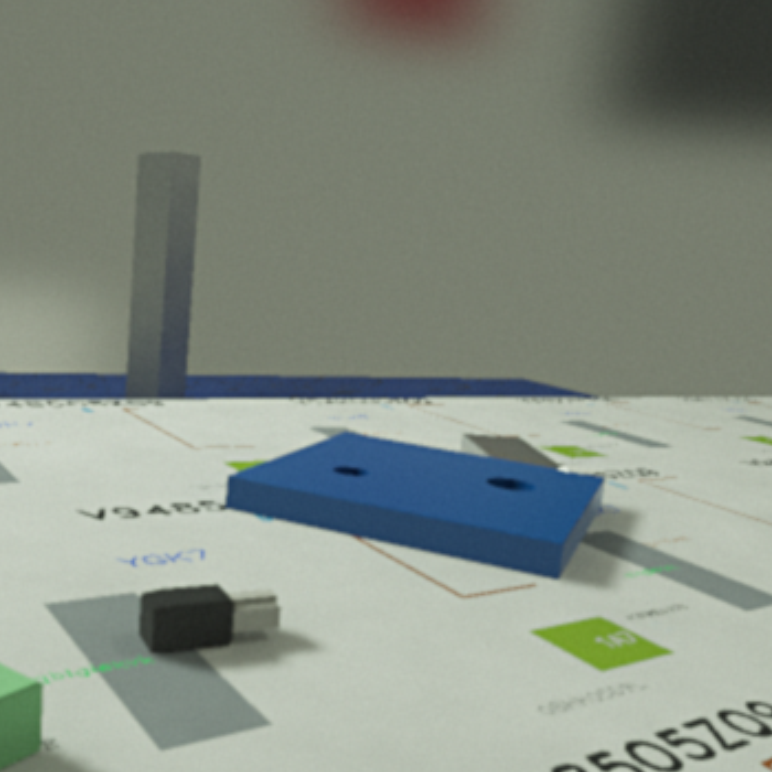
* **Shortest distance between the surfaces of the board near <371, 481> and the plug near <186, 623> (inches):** 3.9
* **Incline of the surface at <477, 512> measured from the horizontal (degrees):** 0
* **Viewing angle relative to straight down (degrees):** 82
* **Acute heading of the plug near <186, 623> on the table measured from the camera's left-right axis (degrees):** 28
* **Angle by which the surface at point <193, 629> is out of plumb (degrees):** 0
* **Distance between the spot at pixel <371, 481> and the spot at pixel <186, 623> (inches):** 6.5
